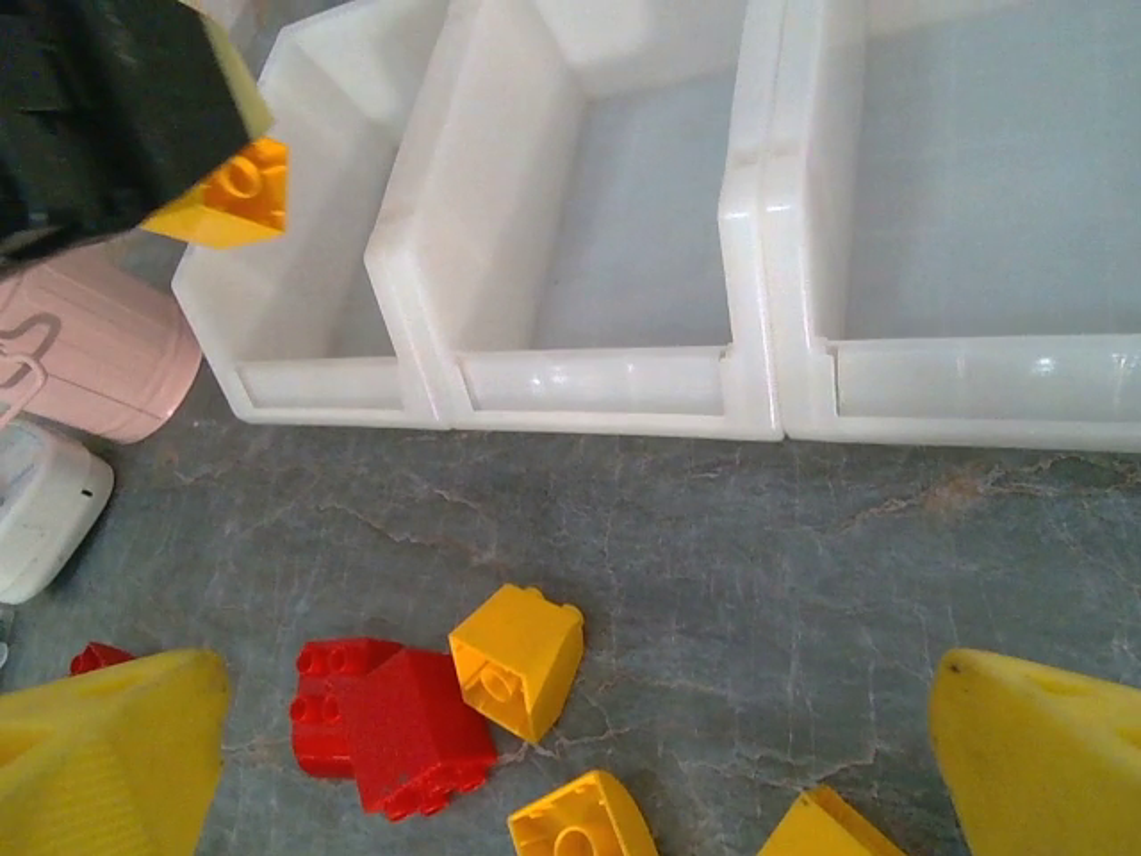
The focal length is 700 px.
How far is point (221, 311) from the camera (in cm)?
29.5
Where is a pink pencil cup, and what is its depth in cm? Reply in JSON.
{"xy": [100, 355], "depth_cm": 35.3}
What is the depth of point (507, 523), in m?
0.263
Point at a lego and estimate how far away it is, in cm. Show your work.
Position in the image: (517, 651)
Endpoints: (485, 713), (543, 598)
Apparent span = sqrt((543 - 485)**2 + (713 - 598)**2) = 129 px
True span ~ 4.1 cm
Depth = focal length * true span / apparent span = 700 * 4.1 / 129 = 22.2 cm
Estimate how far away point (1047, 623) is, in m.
0.177
